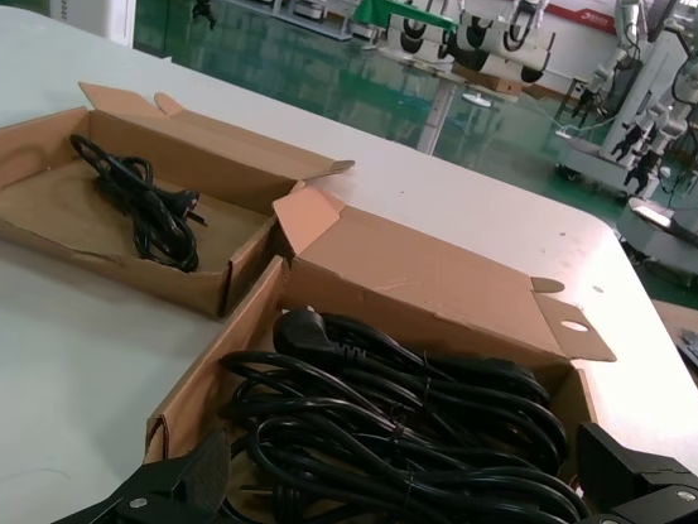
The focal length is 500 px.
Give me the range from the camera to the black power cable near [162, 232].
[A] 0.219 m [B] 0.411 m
[B]
